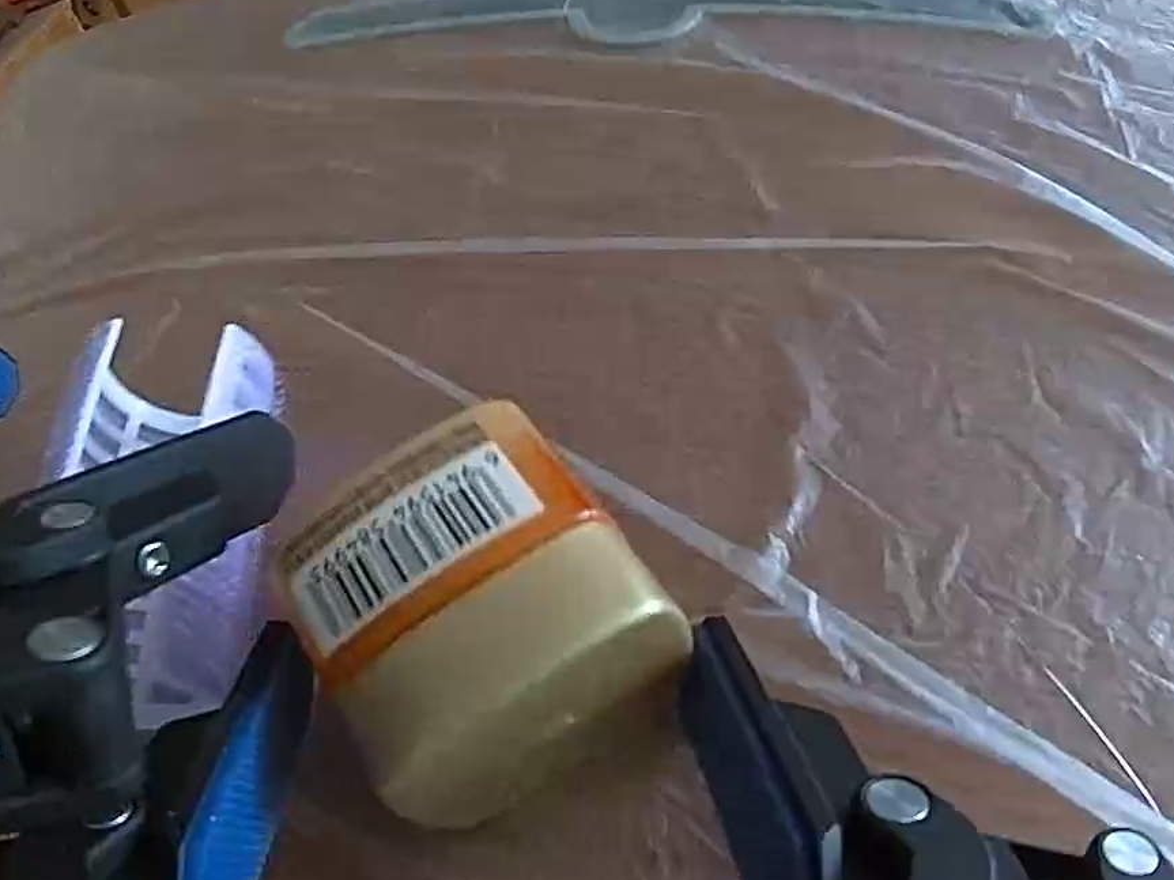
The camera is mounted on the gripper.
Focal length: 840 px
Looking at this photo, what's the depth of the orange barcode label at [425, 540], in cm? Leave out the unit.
10.3

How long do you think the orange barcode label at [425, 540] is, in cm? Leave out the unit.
4.1

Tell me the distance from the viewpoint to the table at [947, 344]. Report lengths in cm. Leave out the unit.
15.0

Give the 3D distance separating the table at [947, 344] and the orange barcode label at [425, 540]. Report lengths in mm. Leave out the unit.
114

